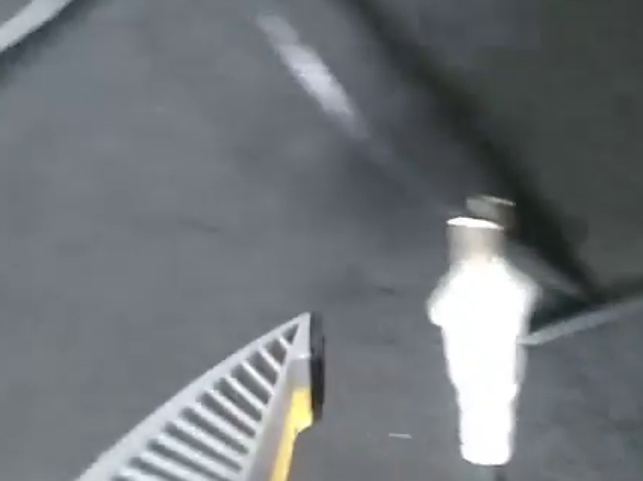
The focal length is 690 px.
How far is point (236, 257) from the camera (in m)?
0.16
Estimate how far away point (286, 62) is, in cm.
14.5
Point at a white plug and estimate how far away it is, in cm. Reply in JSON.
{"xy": [480, 306], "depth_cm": 14.0}
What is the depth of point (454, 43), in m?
0.14
